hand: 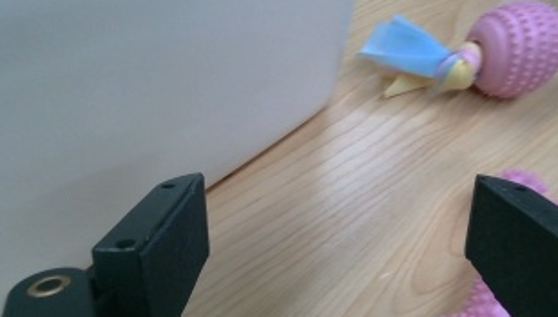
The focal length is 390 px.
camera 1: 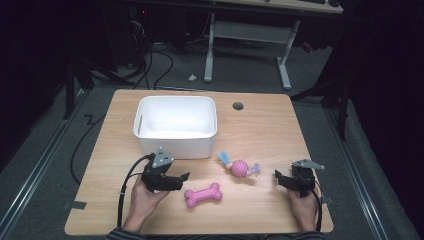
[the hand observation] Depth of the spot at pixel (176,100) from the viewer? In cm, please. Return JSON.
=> {"answer_cm": 14.1}
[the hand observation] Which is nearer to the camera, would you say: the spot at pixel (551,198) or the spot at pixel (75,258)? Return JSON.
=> {"answer": "spot at pixel (75,258)"}
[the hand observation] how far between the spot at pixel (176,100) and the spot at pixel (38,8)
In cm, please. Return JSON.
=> {"answer_cm": 5.5}
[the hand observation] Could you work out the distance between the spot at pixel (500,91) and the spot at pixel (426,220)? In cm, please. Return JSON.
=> {"answer_cm": 9.9}
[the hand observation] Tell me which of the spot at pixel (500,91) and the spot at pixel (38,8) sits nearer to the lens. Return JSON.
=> {"answer": "spot at pixel (38,8)"}
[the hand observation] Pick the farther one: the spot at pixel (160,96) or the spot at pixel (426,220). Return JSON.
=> {"answer": "spot at pixel (426,220)"}
